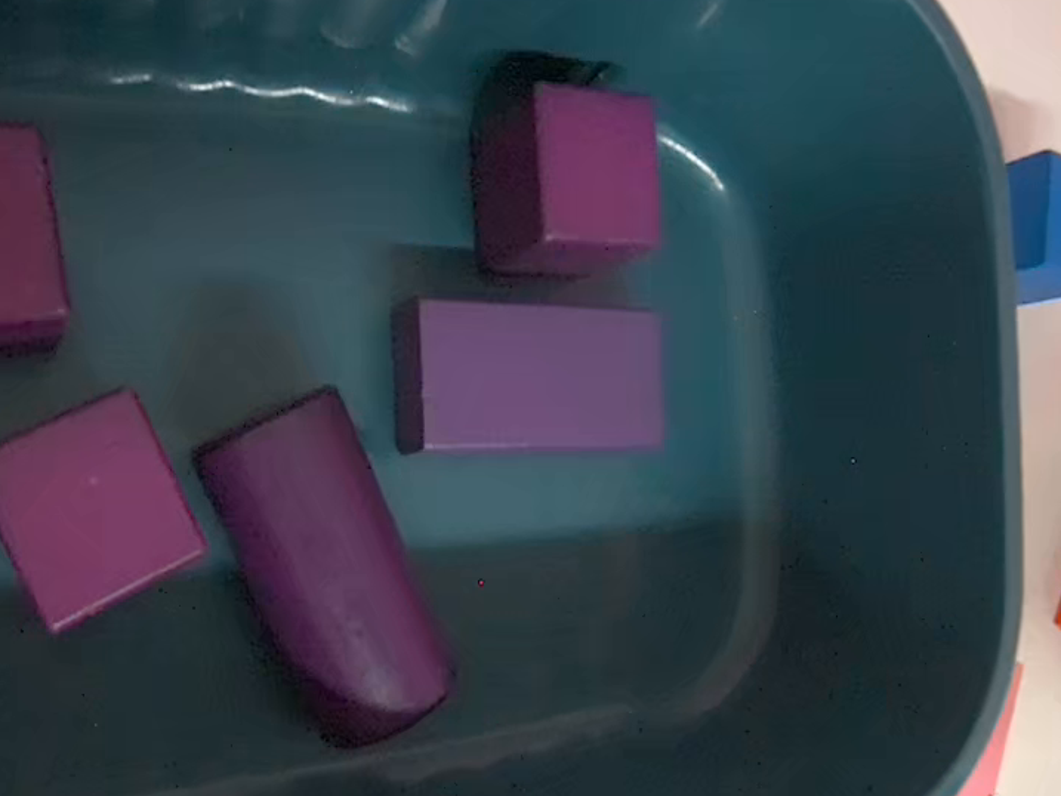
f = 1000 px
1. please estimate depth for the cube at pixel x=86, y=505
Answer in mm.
It's about 159 mm away.
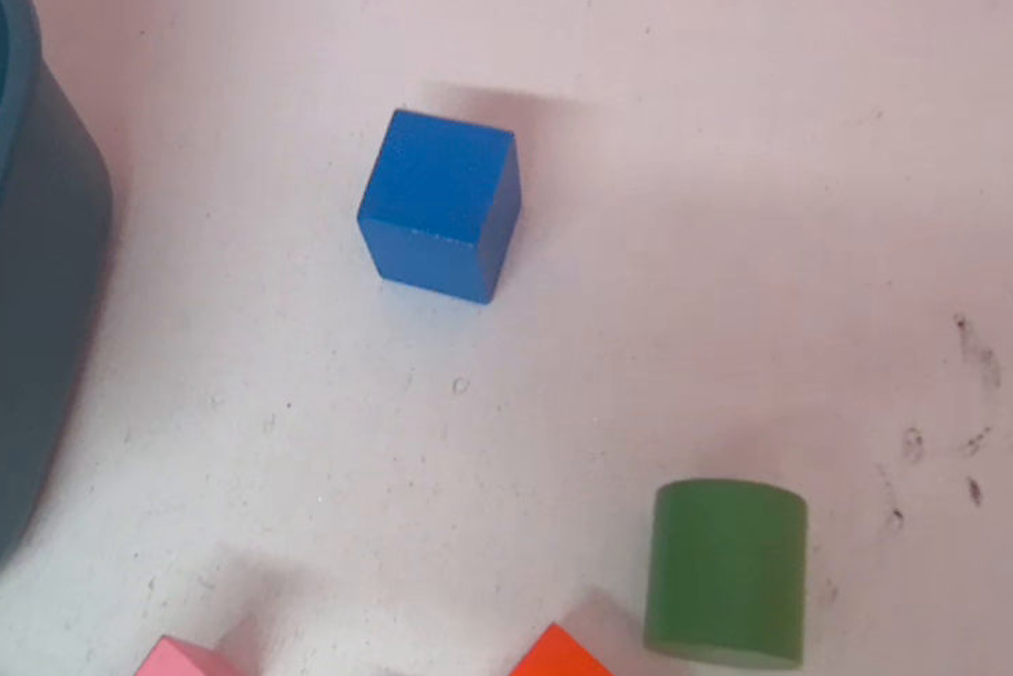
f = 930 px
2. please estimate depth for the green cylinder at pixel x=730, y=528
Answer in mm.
It's about 181 mm away.
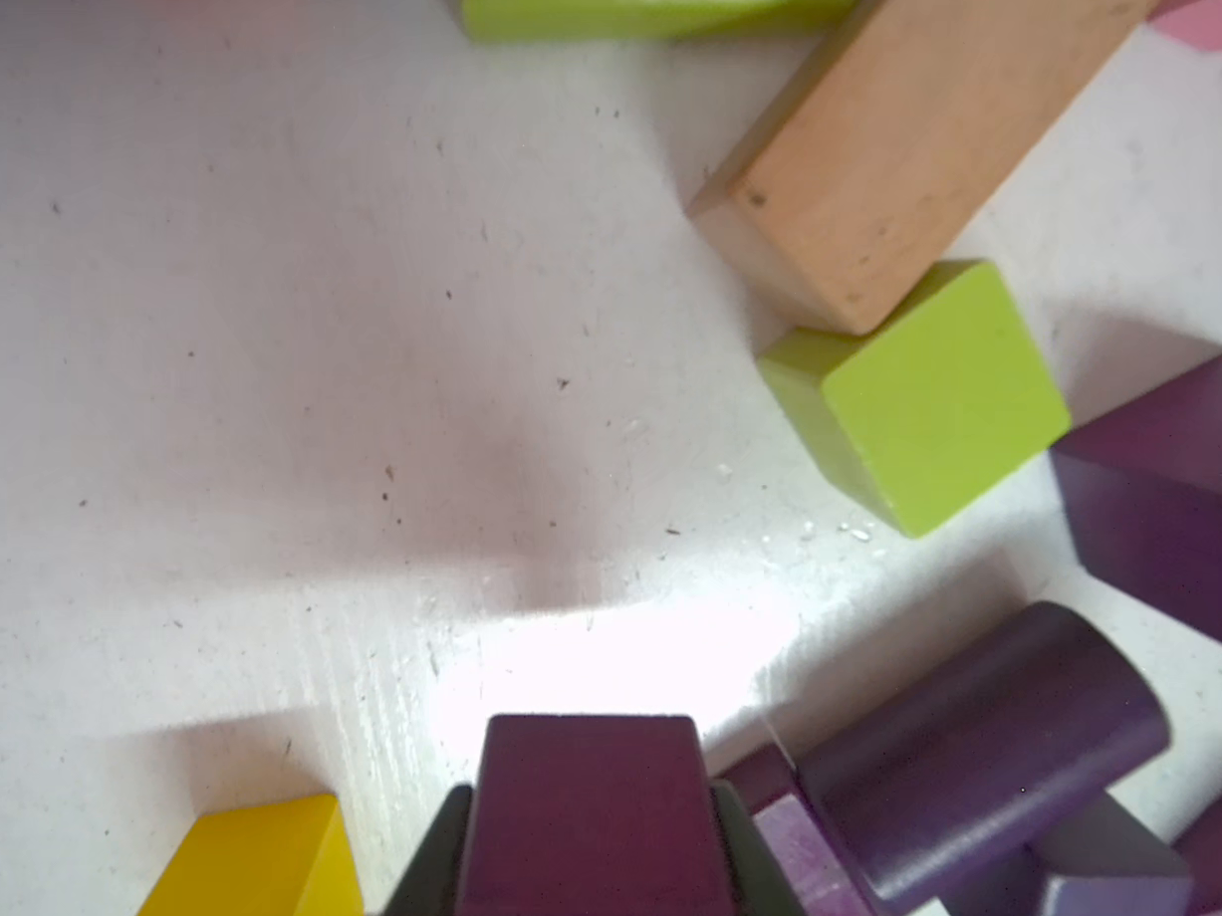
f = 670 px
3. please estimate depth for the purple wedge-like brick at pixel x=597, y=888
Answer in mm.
It's about 74 mm away.
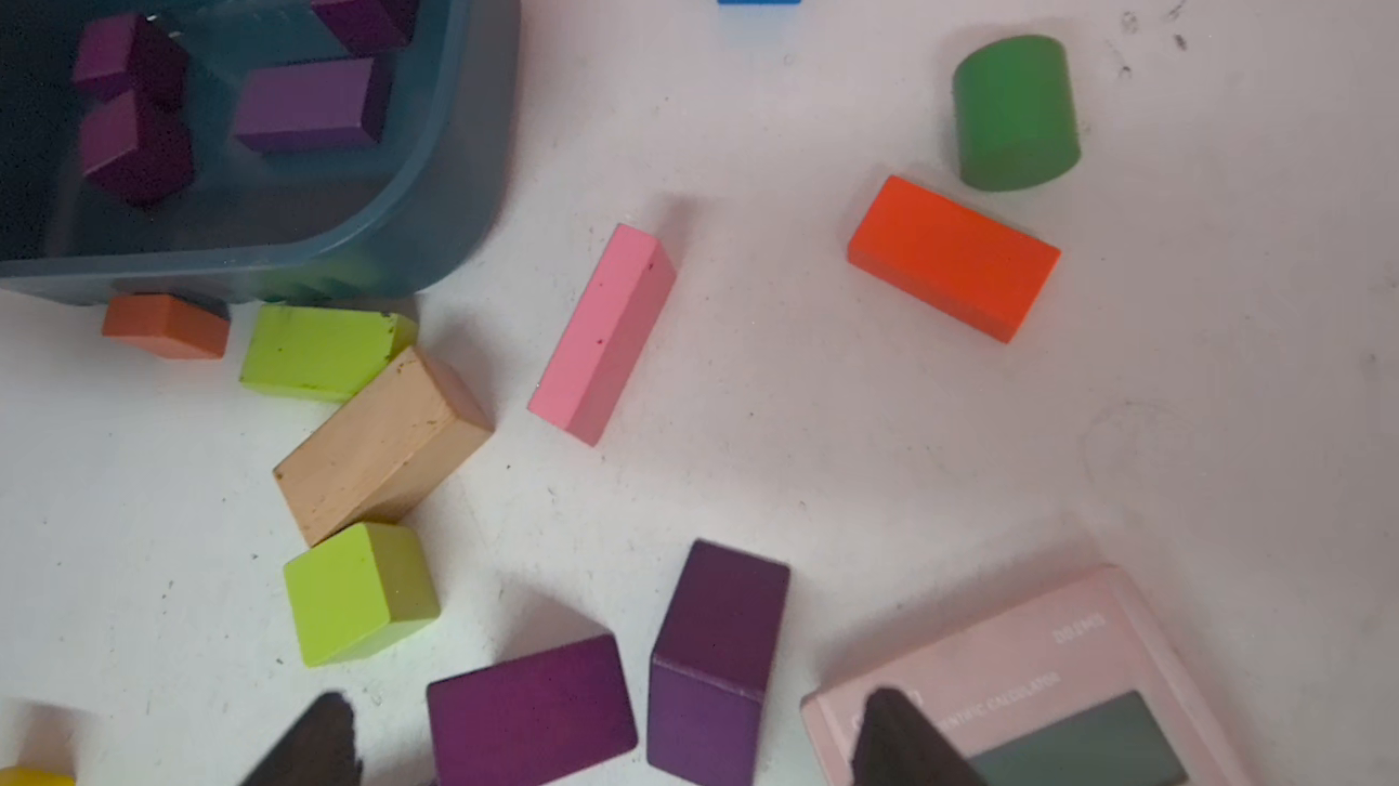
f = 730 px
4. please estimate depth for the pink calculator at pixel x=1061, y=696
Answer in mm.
It's about 170 mm away.
